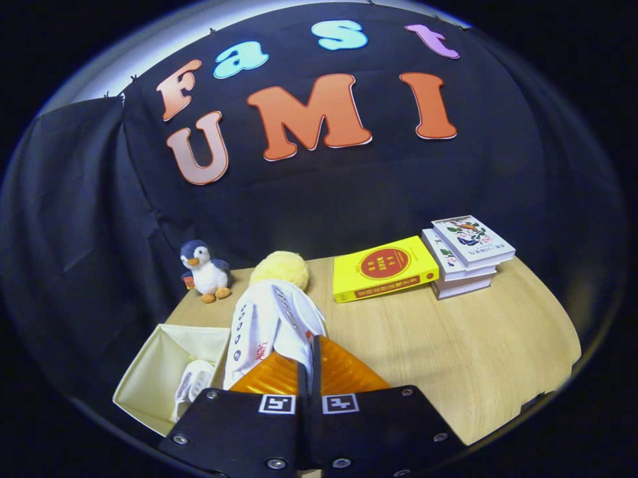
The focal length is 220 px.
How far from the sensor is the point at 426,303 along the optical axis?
1.408 feet

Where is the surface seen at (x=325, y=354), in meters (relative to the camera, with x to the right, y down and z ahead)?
(0.004, 0.077, 0.110)

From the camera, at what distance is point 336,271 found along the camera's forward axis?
1.871 ft

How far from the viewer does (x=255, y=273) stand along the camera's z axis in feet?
1.768

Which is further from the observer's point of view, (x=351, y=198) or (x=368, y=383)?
(x=351, y=198)

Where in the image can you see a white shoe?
(268, 322)

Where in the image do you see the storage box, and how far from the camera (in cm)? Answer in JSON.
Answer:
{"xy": [152, 371], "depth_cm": 23.0}

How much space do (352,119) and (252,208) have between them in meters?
0.498

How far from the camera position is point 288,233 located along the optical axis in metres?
0.795

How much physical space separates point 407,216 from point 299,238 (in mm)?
394

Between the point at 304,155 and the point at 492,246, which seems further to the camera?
the point at 304,155

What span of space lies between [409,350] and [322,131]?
693mm

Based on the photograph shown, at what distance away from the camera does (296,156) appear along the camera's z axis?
0.655m

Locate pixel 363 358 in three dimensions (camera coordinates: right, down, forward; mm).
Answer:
(86, 254, 345)

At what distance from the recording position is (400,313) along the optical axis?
0.425 meters

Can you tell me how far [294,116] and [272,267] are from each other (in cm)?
53.2

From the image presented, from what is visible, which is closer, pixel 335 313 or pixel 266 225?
pixel 335 313

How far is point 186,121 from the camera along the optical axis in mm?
615

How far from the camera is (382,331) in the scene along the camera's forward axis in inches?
15.47
